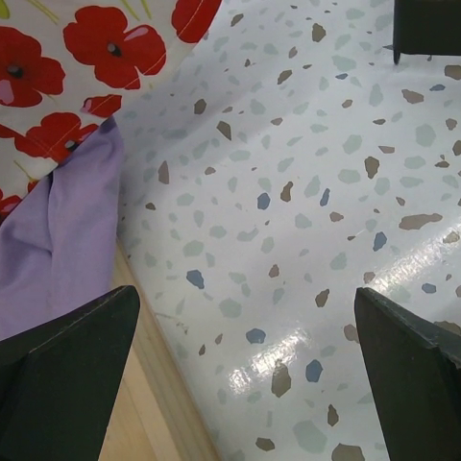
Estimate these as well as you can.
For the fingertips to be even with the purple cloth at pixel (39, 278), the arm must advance 11.0 centimetres.
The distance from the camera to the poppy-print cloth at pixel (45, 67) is 26.2 centimetres.
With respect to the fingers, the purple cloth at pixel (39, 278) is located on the left.
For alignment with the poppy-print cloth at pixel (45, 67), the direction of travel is left.
